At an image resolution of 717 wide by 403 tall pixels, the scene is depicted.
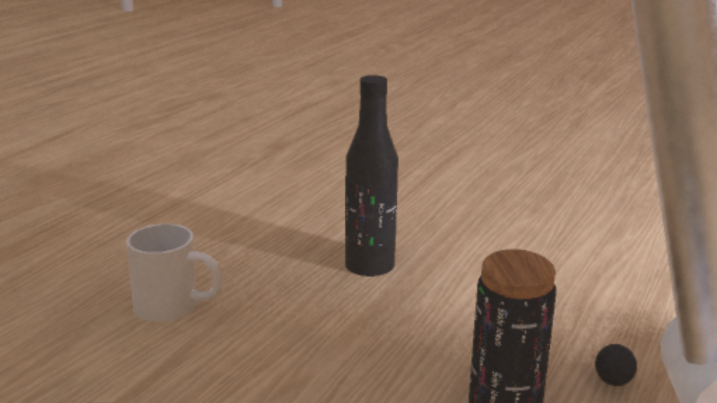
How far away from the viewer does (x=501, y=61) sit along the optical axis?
183.1 cm

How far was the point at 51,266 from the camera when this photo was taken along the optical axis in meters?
1.017

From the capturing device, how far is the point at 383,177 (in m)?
0.946

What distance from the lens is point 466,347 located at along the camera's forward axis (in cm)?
87.1

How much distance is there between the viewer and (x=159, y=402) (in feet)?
2.613

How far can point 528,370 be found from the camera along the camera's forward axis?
2.391ft

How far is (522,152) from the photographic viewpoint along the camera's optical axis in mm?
1352

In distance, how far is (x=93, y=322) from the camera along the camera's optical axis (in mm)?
913

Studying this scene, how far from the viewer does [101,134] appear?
1397mm

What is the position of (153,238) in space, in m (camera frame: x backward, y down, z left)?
(-0.938, 0.038, 0.220)
